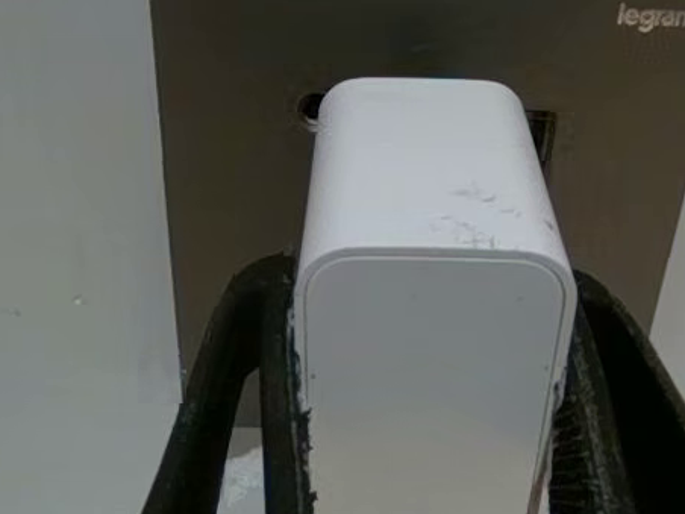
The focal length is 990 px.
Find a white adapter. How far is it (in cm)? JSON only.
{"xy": [435, 278], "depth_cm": 10.2}
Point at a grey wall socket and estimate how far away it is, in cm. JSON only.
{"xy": [275, 25], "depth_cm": 14.5}
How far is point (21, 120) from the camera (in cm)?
16.4
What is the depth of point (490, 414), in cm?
11.3
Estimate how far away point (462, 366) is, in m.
0.11
